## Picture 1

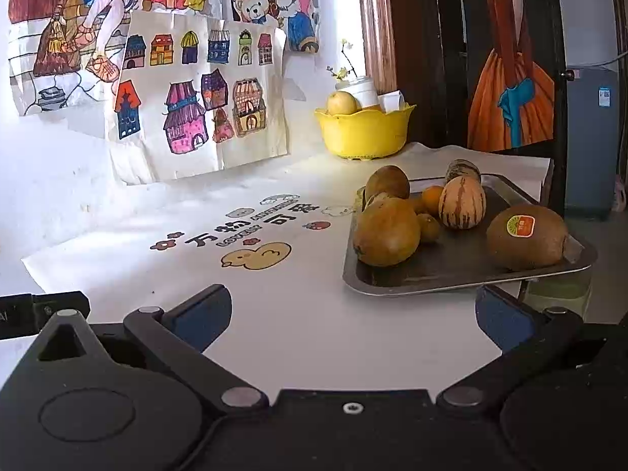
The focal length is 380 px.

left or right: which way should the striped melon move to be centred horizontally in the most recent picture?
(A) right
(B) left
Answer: (B)
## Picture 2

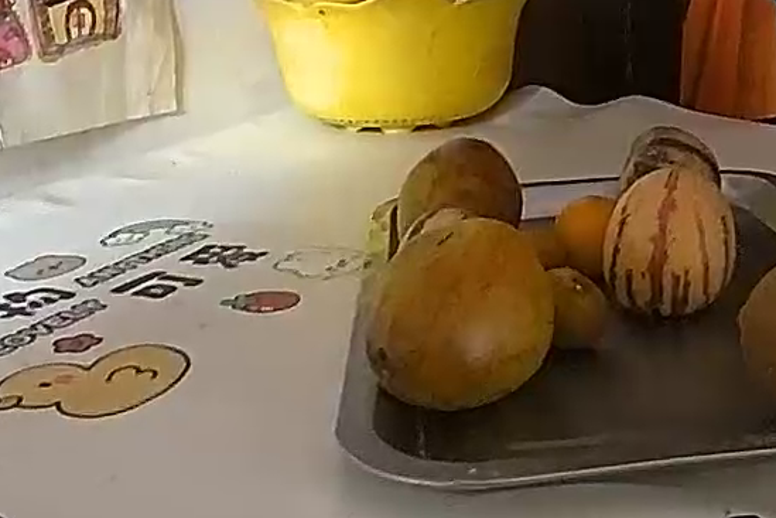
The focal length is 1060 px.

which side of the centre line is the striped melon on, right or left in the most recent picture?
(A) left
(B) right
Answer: (B)
